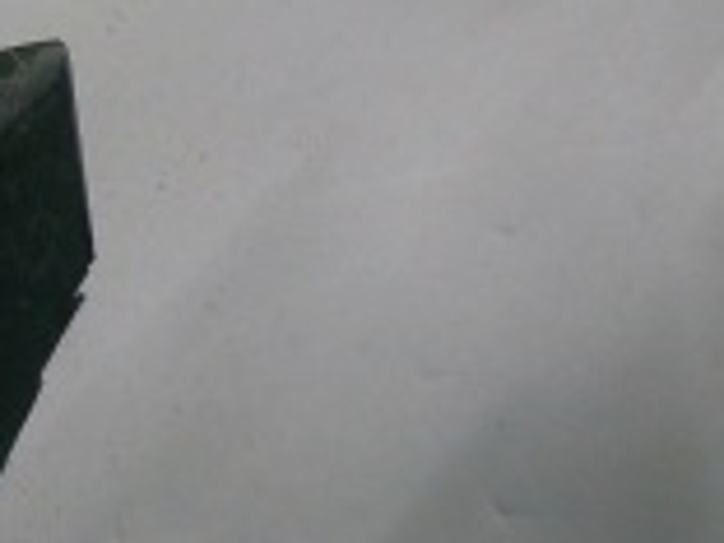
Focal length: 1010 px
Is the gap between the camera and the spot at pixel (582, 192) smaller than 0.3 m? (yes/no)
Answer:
Yes.
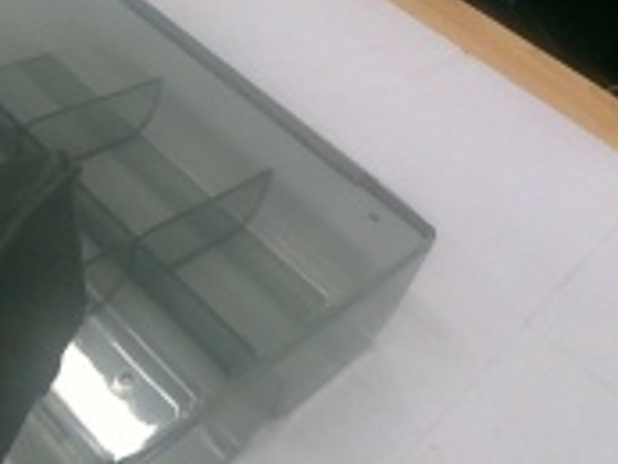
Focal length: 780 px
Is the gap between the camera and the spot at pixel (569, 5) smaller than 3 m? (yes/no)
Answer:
Yes.
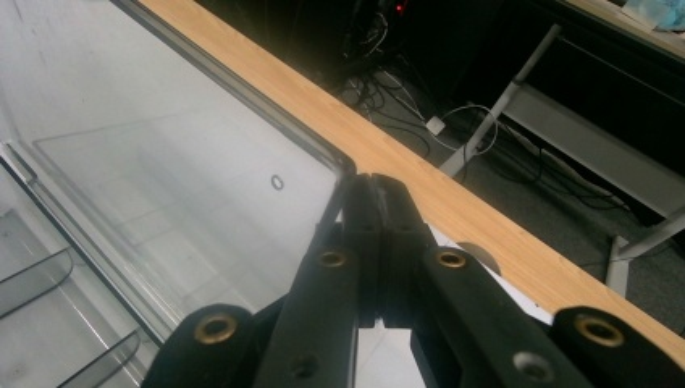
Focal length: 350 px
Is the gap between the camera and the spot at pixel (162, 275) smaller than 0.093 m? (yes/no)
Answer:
No.
